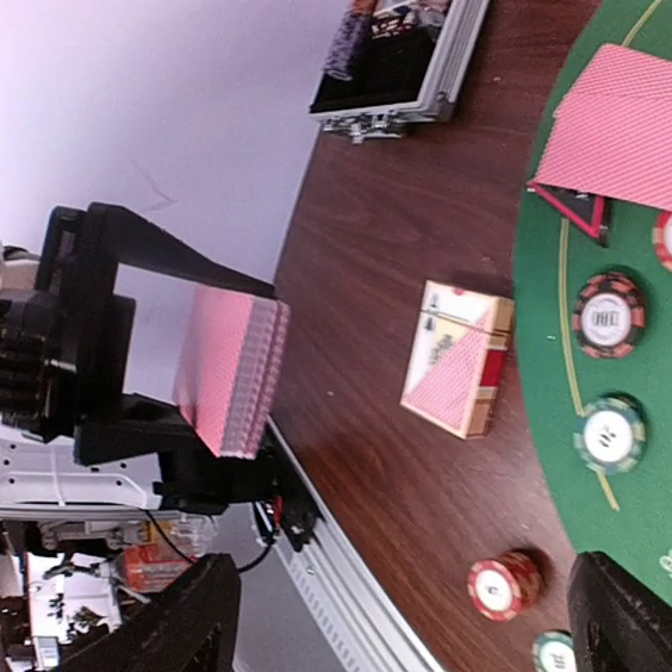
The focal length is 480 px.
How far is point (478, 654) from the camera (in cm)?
27.9
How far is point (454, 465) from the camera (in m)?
0.321
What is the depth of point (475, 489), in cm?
30.2
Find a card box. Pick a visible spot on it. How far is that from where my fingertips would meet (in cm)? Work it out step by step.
Where the fingertips would meet: at (403, 586), depth ≈ 9.2 cm
Card box: at (461, 359), depth ≈ 29.7 cm
Forward = object depth - fingertip depth = 29.7 - 9.2 = 20.5 cm
Right of the fingertips ≈ 3.9 cm
Down from the fingertips ≈ -3.8 cm
Distance = sqrt(forward^2 + right^2 + down^2) = sqrt(20.5^2 + 3.9^2 + (-3.8)^2) = 21.2 cm
